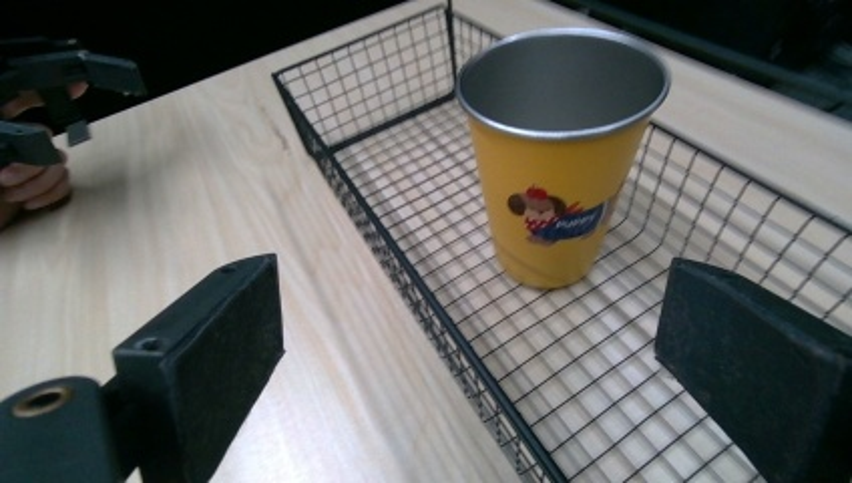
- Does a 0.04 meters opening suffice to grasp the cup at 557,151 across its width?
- No
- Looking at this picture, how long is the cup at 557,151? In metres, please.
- 0.110 meters, roughly.
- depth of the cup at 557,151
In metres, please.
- Roughly 0.161 meters from the viewpoint.
